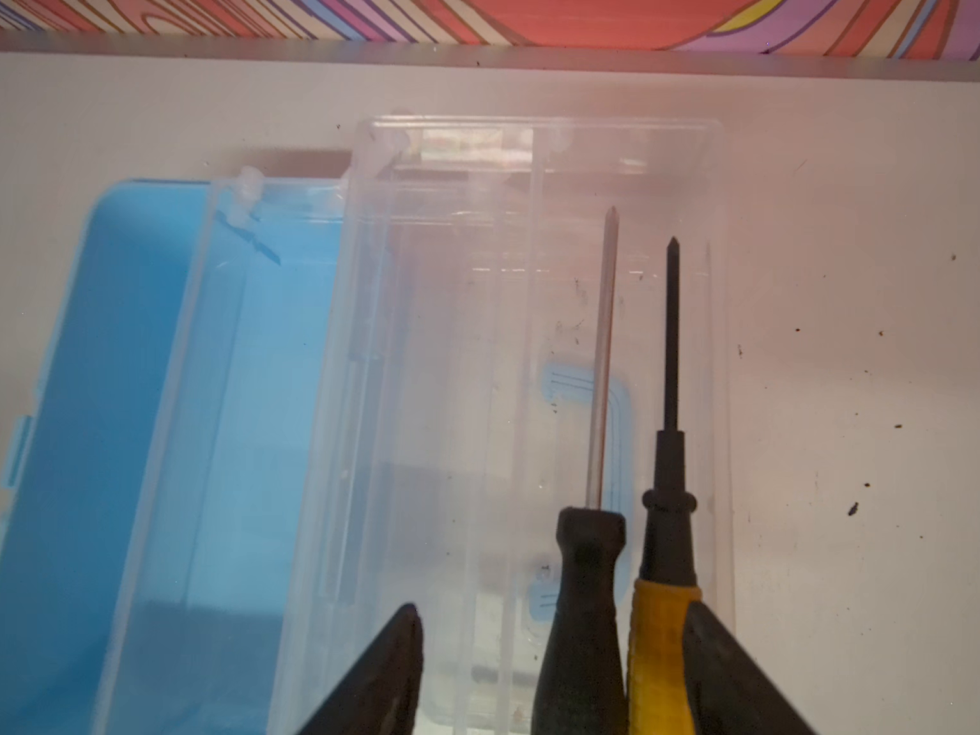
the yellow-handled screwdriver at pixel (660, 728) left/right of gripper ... Right
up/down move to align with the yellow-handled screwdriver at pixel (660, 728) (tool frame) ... 0.038 meters down
